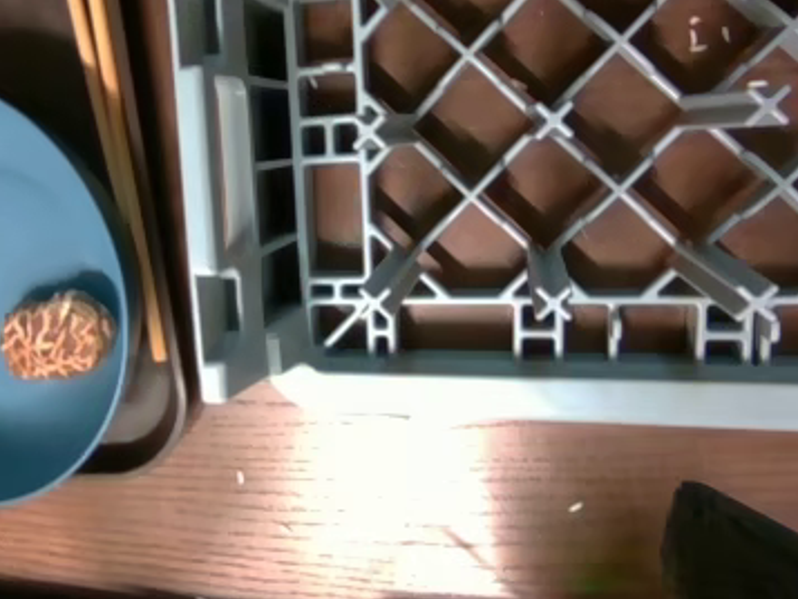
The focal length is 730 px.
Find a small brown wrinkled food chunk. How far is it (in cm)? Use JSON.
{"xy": [59, 331], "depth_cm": 34.0}
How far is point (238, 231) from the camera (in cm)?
25.1
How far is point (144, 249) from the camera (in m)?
0.336
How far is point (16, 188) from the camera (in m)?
0.356
